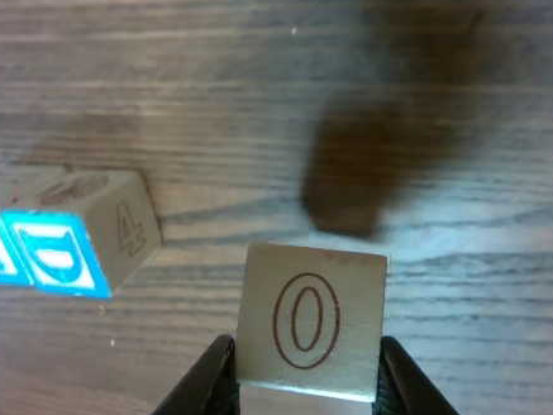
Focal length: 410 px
<question>depth from camera for the point at [37, 30]</question>
<answer>It's about 12.7 centimeters away.</answer>
<question>Which object has the greater depth, the point at [472, 199] or the point at [8, 75]?</question>
<answer>The point at [8, 75] is farther.</answer>
<question>How far away does the point at [249, 105] sit from the point where this was shot?</question>
<answer>Maybe 11.7 centimeters.</answer>
<question>Tell me which of the point at [354, 306] and the point at [77, 124] sits nearer to the lens.</question>
<answer>It looks like the point at [354, 306] is nearer.</answer>
<question>Camera-to-point at [494, 246] range?</question>
<answer>11.4 centimeters or so.</answer>
<question>Give me the direct distance from the point at [8, 75] to the point at [77, 124].</question>
<answer>approx 2.7 centimeters</answer>
